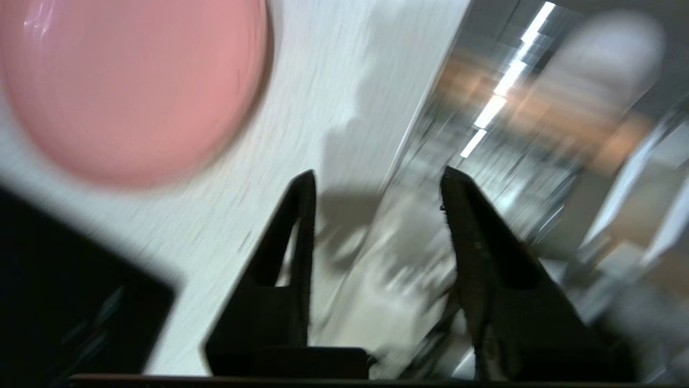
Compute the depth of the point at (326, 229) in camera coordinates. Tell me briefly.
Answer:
About 8.9in from the camera.
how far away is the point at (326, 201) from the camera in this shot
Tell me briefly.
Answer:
The point at (326, 201) sits about 8.9in away.
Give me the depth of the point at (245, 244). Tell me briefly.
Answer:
Around 9.3in.
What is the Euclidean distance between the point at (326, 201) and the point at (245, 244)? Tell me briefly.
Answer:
Around 2.5in, point to point.
